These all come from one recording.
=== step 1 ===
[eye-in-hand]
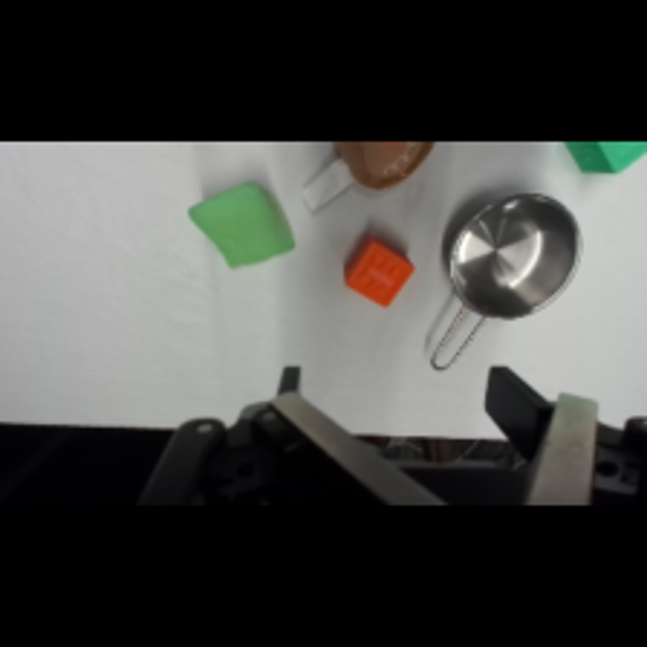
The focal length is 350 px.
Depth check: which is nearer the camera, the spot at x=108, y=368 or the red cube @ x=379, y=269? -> The red cube @ x=379, y=269.
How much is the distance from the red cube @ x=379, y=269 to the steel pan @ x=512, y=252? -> 16.9 centimetres.
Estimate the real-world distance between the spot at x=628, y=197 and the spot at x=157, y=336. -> 59.6 centimetres.
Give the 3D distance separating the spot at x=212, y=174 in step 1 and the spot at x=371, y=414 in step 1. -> 38.3 centimetres.
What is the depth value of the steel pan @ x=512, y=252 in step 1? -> 41.6 centimetres.
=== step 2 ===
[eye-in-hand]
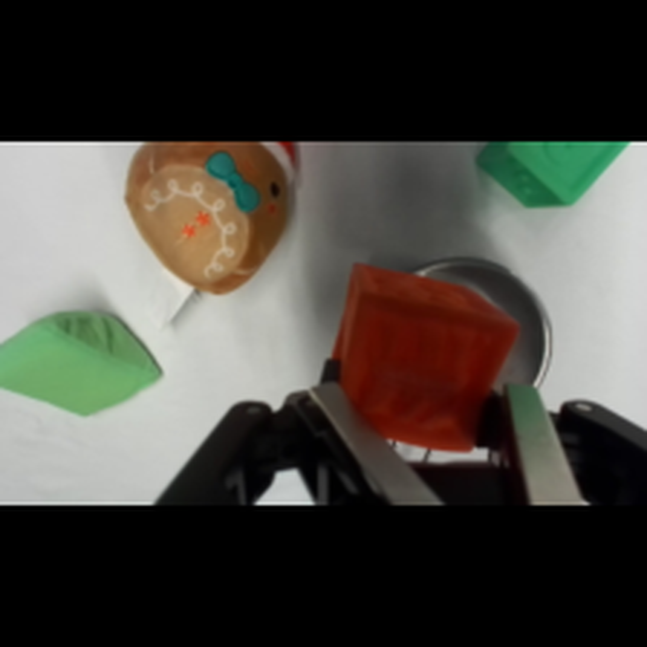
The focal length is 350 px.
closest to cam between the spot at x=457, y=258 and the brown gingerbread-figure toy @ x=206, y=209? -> The brown gingerbread-figure toy @ x=206, y=209.
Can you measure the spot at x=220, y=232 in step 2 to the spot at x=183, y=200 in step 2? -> 2.5 centimetres.
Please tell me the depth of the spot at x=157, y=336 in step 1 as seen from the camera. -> 48.2 centimetres.
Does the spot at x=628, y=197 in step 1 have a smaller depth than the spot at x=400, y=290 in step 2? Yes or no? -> No.
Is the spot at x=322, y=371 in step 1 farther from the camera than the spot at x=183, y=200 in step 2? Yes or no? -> Yes.
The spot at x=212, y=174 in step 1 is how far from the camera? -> 39.5 centimetres.
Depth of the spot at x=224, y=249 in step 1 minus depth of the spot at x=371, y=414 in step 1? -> -12.7 centimetres.
